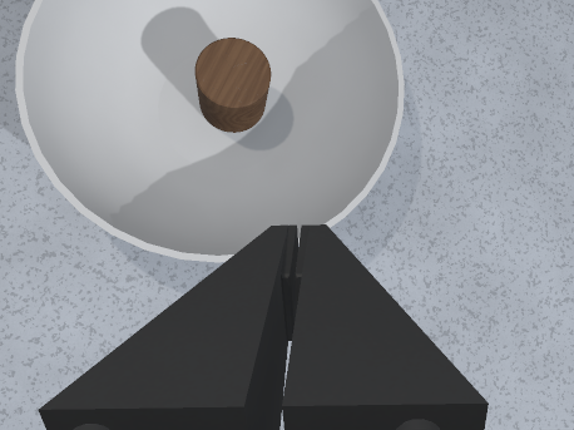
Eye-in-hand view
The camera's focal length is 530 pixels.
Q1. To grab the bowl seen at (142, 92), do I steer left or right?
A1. Left

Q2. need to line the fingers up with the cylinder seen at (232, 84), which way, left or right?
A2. Left

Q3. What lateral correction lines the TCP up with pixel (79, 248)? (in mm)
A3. 126 mm to the left

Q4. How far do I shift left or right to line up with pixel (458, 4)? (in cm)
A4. 8.6 cm to the right

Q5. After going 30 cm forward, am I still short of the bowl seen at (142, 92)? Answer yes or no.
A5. No

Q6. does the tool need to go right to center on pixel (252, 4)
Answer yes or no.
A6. No

